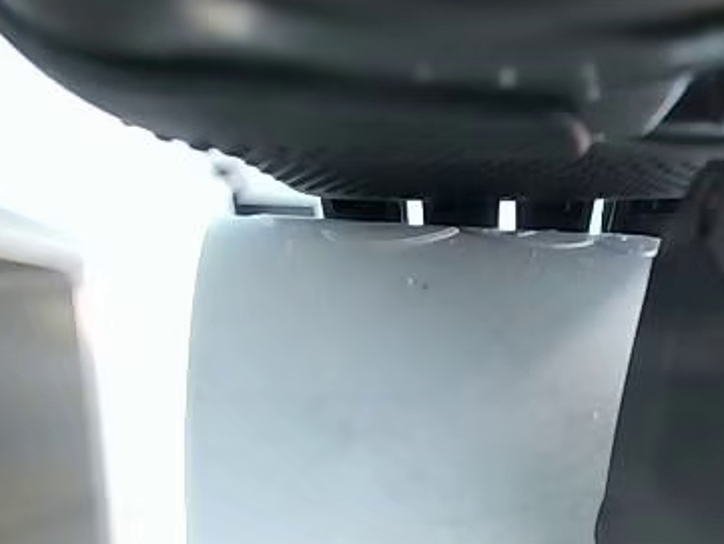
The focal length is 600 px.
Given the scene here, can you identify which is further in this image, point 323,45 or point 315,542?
point 315,542

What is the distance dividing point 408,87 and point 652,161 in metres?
0.027

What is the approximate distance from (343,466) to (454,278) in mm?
29

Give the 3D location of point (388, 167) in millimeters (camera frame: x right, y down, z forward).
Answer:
(3, -12, 73)

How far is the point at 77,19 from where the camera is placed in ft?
0.194

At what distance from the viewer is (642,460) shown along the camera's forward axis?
0.057m

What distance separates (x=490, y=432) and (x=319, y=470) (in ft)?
0.074

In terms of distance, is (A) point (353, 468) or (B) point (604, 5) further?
(A) point (353, 468)

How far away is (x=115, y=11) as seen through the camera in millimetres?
57

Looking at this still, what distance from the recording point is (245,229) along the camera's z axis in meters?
0.088

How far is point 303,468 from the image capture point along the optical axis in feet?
0.256

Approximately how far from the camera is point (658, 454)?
0.054m

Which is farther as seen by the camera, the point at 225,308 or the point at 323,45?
the point at 225,308

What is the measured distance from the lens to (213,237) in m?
0.088

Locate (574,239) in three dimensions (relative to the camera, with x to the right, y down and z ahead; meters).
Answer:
(0.030, -0.005, 0.083)

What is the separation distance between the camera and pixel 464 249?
8.3 cm

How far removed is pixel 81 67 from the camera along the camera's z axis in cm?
6.4

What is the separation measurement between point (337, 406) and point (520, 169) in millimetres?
37

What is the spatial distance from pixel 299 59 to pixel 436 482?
0.050m

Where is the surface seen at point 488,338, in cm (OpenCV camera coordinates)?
(1.6, 0.8, 7.8)

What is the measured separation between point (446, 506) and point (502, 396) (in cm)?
1.6
